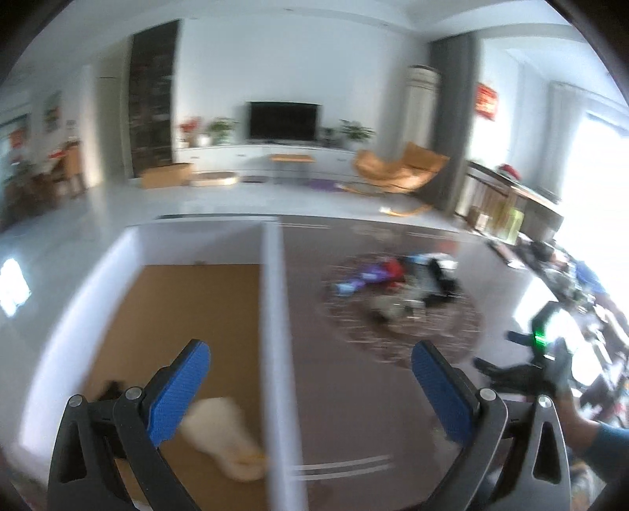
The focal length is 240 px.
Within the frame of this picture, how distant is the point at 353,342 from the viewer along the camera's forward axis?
354 mm

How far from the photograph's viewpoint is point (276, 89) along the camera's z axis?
2213mm

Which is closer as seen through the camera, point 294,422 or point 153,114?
point 294,422

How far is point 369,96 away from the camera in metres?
2.353

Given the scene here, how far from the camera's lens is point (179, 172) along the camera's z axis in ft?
7.195

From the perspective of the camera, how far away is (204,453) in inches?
7.67

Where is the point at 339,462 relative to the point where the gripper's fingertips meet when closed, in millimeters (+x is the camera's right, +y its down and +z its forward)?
(34, 177, 79)

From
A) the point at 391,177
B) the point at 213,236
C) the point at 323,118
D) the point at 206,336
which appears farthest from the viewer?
the point at 323,118

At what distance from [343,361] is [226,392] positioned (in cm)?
16.6

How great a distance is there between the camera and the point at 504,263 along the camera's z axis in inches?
23.65

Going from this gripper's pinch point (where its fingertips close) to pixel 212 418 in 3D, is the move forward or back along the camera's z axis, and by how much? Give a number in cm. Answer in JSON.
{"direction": "forward", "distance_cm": 10.1}

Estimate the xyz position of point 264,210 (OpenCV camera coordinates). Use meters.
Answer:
(-0.366, -0.517, 1.929)

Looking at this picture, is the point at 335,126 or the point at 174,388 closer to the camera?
the point at 174,388

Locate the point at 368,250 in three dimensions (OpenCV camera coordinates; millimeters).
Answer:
(142, -53, 571)

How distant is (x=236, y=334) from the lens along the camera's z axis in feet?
1.104

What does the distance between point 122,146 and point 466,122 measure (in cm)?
416.3

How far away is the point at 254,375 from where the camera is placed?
289mm

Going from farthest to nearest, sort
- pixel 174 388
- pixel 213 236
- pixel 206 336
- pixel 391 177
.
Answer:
pixel 391 177 → pixel 213 236 → pixel 206 336 → pixel 174 388

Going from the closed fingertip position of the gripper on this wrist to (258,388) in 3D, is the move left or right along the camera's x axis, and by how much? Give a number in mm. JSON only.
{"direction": "left", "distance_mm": 63}

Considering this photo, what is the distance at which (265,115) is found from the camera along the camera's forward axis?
2.366m

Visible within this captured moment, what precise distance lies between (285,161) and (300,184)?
12.45 inches

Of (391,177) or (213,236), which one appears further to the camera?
(391,177)

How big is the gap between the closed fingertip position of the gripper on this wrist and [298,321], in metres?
0.254

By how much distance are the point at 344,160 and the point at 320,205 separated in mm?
960

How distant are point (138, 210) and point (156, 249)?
2.079 metres

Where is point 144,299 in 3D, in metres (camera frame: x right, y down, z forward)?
(-0.293, 0.048, 0.357)

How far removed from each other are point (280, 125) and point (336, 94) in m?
0.796
